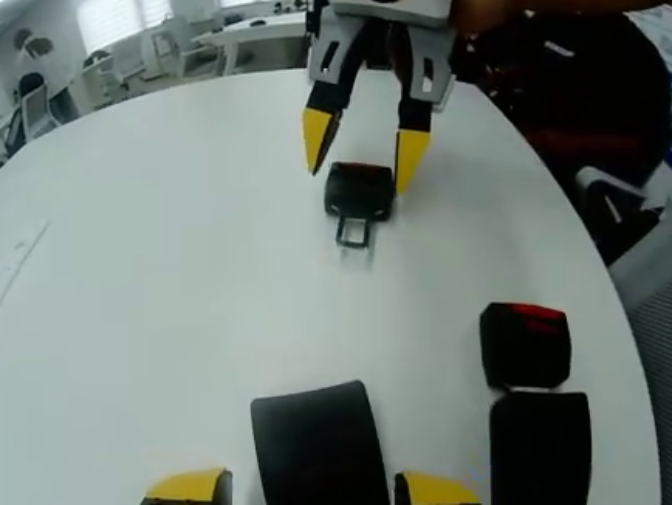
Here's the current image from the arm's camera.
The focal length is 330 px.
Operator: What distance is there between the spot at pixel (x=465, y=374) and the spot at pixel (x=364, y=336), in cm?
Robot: 5.9 cm
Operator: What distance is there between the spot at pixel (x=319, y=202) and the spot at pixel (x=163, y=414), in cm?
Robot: 18.3 cm
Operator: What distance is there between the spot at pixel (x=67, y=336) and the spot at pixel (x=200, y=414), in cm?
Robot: 12.2 cm
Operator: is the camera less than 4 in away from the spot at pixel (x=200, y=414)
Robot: nope
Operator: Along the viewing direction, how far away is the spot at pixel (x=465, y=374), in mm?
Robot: 158 mm
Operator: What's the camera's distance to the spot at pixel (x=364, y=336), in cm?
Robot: 17.3 cm
